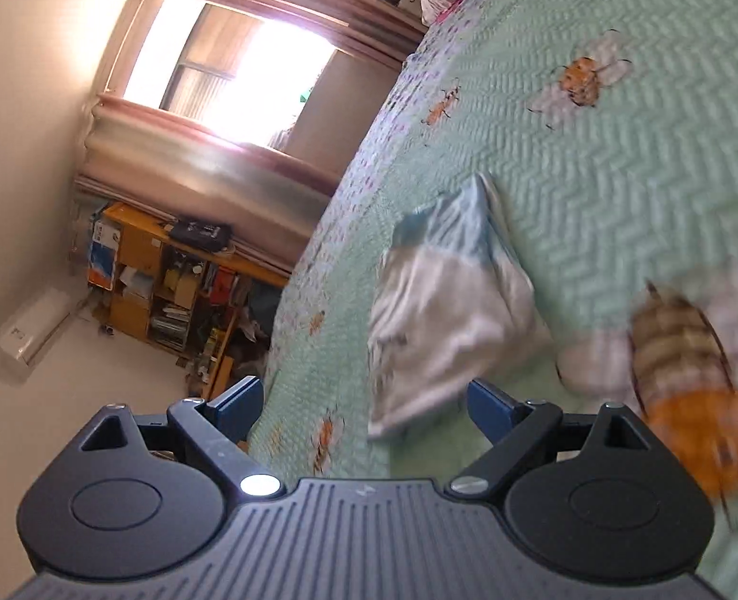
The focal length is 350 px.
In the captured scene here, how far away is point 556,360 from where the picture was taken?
0.208 m

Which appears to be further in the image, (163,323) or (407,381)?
(163,323)

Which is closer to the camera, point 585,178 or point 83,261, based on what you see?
point 585,178

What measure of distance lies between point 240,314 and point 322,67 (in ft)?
5.912

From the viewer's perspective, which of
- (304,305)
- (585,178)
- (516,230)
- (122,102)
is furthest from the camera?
(122,102)

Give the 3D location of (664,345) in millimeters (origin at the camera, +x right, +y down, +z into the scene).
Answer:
(154, 24, 137)

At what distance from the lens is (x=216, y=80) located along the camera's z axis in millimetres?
2343

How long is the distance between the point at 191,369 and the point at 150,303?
0.580 metres

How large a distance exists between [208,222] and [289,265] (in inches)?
26.29

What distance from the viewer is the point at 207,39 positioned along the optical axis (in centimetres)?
213.6

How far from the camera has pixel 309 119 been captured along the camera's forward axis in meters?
2.173

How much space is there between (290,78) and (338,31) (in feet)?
2.189

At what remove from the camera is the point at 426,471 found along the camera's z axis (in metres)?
0.284

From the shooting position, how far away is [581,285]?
0.691 feet

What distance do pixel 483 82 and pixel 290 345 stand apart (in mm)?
926

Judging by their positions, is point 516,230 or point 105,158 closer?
point 516,230

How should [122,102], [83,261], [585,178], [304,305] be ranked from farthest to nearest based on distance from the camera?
1. [83,261]
2. [122,102]
3. [304,305]
4. [585,178]

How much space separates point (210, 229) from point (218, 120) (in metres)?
1.005

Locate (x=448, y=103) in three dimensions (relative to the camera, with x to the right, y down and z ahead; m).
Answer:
(0.158, -0.389, 0.620)

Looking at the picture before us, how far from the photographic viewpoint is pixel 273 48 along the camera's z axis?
7.152 ft

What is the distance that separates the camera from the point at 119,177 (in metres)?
2.064

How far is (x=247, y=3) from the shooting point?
1588mm

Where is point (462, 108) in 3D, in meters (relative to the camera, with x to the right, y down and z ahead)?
(0.162, -0.332, 0.541)
